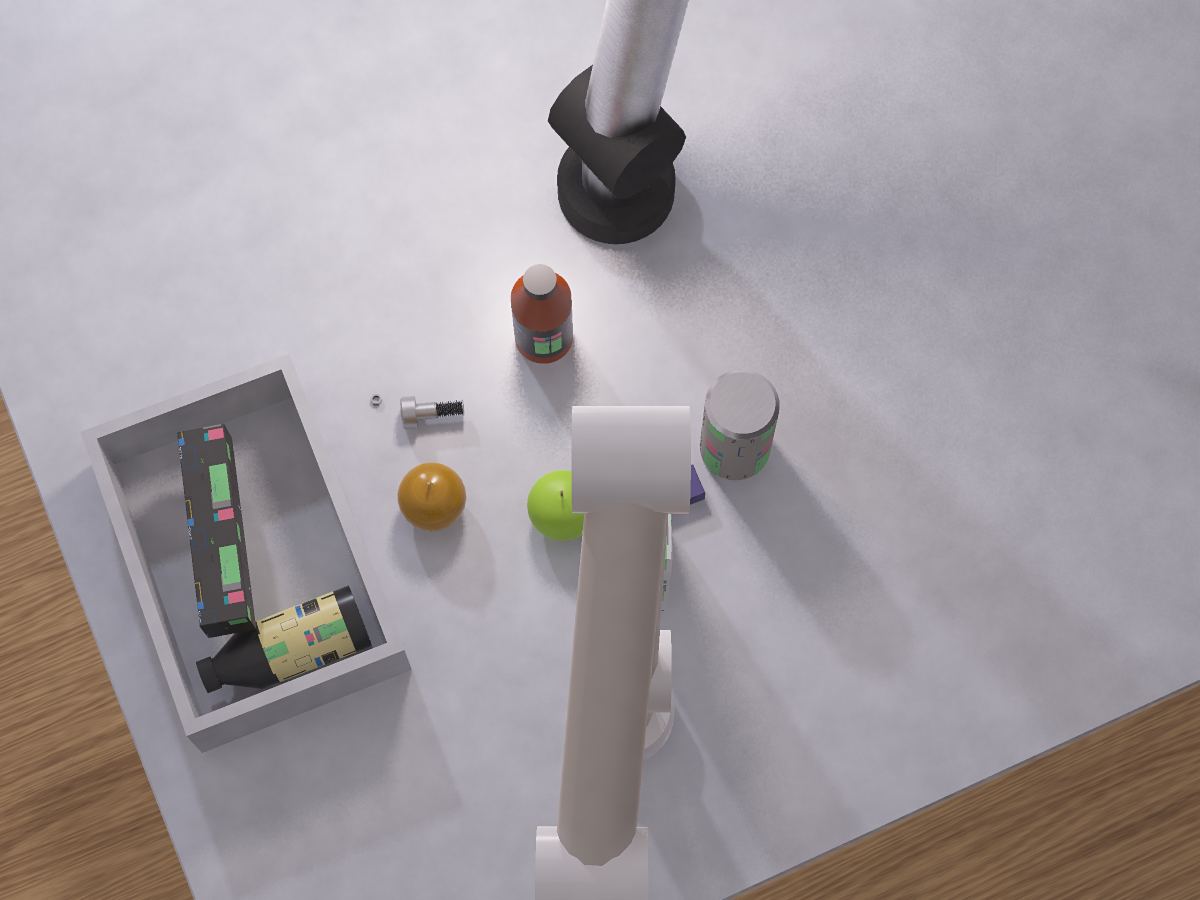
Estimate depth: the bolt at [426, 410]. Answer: 6.5 ft
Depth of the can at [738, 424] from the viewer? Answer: 6.1 ft
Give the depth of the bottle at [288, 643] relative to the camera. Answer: 6.1 ft
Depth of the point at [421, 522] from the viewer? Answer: 6.3 ft
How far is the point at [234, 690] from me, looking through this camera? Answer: 6.3 ft
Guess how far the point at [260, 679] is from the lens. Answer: 6.2 ft
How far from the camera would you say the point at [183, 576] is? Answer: 6.4 ft
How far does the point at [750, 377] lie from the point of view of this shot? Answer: 6.2 ft
